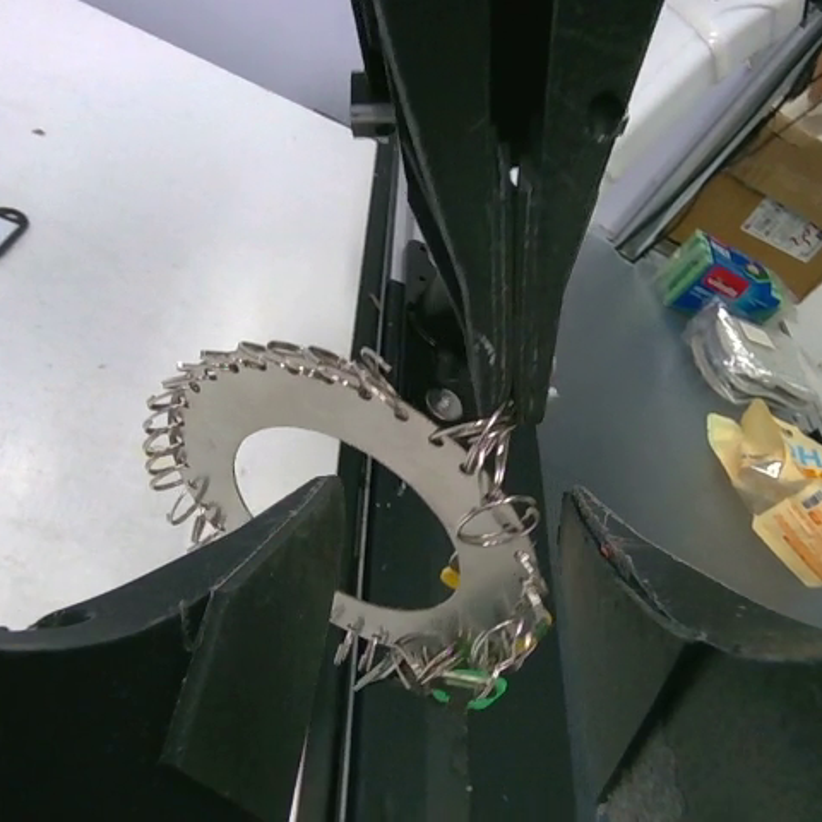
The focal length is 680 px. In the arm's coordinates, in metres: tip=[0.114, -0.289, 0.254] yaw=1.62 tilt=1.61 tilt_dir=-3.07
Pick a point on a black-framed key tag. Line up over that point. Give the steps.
Black-framed key tag: at (0, 226)
Spot straight below the gripper: (216, 757)
Gap right in the image ≈ -0.205 m
Gap up in the image ≈ 0.266 m
Image right, in the arm's axes = (cos(yaw), sin(yaw)) = (cos(1.62), sin(1.62)) = (-0.049, 0.999)
Image up, in the arm's axes = (-sin(yaw), cos(yaw)) = (-0.999, -0.049)
Move = gap right · image right + gap up · image up = -0.205 · (-0.049, 0.999) + 0.266 · (-0.999, -0.049) = (-0.256, -0.218) m
New position = tip + move = (0.114, -0.289) + (-0.256, -0.218) = (-0.142, -0.507) m
Length of the move = √((-0.256)² + (-0.218)²) = 0.336 m
Lined up before the move (within 0.02 m)? 0.336 ≥ 0.02, so no
